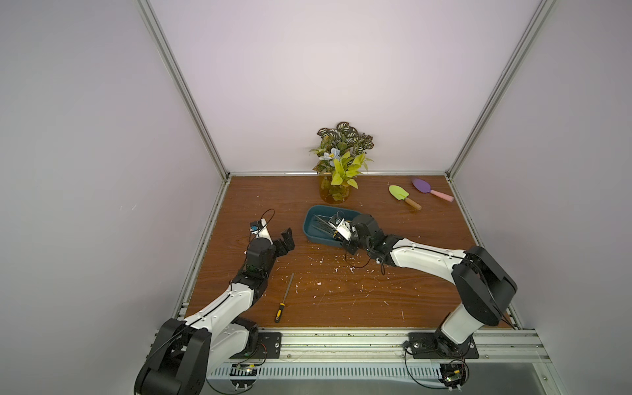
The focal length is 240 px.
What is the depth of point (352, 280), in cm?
88.8
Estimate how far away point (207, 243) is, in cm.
101.5
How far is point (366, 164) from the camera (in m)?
1.021
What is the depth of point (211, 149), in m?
1.116
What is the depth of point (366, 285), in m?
0.876
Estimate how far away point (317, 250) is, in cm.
96.8
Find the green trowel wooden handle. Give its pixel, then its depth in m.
(399, 192), 1.161 m
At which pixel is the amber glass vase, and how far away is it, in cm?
(334, 195), 112.2 cm
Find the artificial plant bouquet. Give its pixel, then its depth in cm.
(342, 155), 98.7 cm
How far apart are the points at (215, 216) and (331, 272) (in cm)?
60.2
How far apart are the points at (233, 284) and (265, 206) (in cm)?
54.0
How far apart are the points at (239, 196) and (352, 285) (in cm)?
67.6
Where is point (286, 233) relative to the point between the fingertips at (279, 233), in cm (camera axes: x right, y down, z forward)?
4.0, -1.4, -8.8
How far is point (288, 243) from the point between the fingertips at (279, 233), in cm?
10.1
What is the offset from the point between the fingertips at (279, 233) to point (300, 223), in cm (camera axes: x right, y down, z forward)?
6.7, -2.7, 9.1
